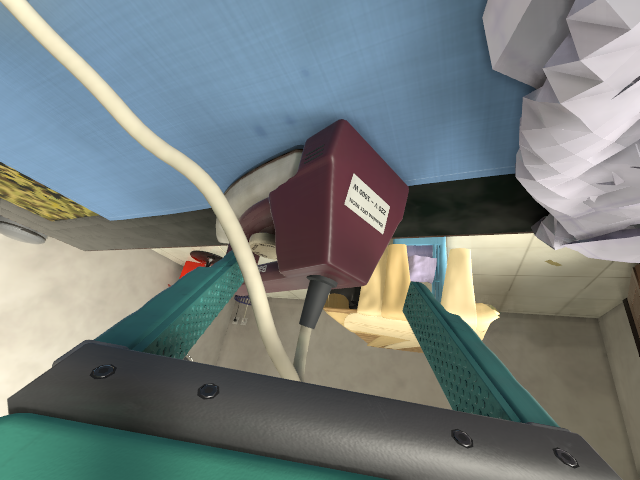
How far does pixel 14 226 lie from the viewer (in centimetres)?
163.8

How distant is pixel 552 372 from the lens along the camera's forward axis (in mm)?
2219

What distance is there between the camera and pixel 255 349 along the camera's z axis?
128.76 inches

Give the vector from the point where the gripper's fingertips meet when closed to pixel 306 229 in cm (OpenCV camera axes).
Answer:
(-1.4, -3.7, 0.1)

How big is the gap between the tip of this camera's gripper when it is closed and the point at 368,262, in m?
0.037

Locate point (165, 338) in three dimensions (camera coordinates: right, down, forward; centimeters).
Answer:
(-5.5, 3.5, 10.2)

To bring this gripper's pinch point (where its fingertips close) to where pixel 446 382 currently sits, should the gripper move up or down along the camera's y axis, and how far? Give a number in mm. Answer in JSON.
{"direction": "down", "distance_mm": 35}

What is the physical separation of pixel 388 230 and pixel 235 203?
156 mm

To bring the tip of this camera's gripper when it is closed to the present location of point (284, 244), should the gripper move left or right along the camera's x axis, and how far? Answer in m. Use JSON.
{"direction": "left", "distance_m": 0.032}

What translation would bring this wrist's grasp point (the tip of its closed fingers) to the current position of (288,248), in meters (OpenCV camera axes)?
(-0.029, -0.023, 0.013)

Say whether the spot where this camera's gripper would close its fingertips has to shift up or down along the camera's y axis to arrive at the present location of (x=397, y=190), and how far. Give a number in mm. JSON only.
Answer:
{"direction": "up", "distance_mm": 72}

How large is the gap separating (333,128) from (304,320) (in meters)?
0.140

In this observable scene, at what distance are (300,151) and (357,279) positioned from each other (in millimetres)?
117

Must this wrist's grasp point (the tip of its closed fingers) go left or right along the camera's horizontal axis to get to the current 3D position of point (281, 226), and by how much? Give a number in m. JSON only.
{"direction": "left", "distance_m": 0.035}

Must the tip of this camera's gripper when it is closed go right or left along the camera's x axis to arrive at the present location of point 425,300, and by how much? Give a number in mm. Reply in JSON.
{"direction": "right", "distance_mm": 59}

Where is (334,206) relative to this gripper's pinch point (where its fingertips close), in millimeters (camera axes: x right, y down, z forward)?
(5, -52, -10)

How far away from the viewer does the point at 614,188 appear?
0.642 feet

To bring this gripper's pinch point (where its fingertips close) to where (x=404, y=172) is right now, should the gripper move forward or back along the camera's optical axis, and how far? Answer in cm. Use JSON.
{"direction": "forward", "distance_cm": 4.6}

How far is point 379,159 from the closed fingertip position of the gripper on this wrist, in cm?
10.7

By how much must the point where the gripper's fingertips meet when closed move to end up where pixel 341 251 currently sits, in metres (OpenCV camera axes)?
(0.010, -0.021, -0.007)
